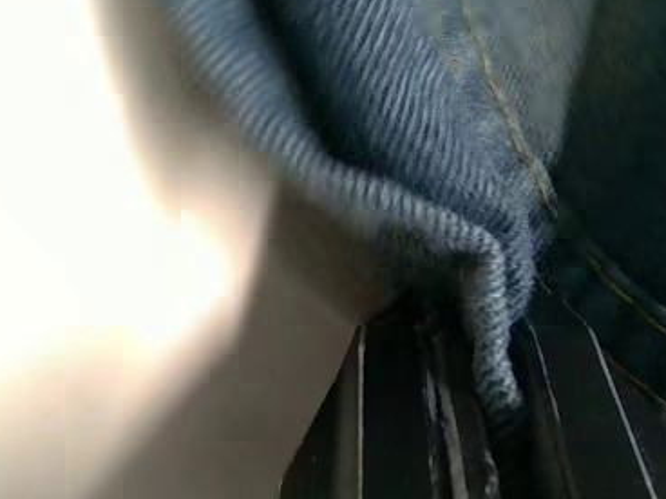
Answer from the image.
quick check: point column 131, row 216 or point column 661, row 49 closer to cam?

Point column 131, row 216

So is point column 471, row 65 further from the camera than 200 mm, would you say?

No

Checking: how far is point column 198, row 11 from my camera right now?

Approximately 71 mm

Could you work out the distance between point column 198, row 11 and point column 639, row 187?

Approximately 62 mm

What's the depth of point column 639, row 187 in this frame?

Approximately 95 mm

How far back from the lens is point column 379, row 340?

Approximately 71 mm

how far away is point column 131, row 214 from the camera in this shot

Approximately 79 mm

